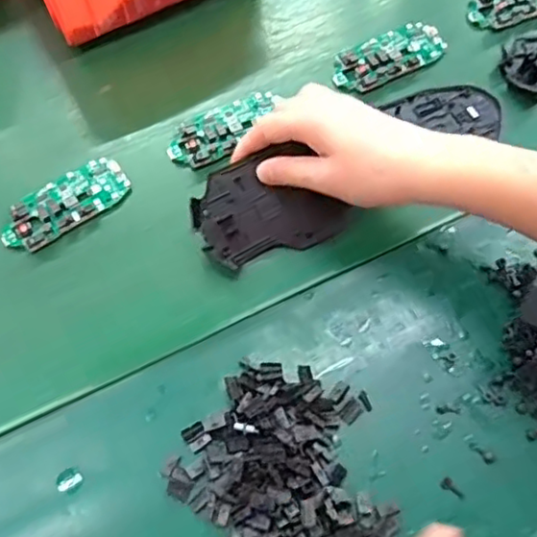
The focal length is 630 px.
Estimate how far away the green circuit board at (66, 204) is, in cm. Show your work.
Edge pixels: (1, 241), (123, 171)
Physical size ≈ 10.5 cm
Size in the image = √((123 − 1)² + (241 − 171)²) = 141 px
Depth = focal length × physical size ÷ size in the image = 630 × 10.5 ÷ 141 = 46.9 cm
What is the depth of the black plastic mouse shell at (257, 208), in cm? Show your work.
Edge pixels: (210, 260), (342, 202)
Physical size ≈ 10.3 cm
Size in the image = √((342 − 210)² + (260 − 202)²) = 144 px
Depth = focal length × physical size ÷ size in the image = 630 × 10.3 ÷ 144 = 45.1 cm
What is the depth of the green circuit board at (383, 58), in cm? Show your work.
Edge pixels: (332, 82), (440, 34)
Physical size ≈ 9.8 cm
Size in the image = √((440 − 332)² + (82 − 34)²) = 118 px
Depth = focal length × physical size ÷ size in the image = 630 × 9.8 ÷ 118 = 52.3 cm
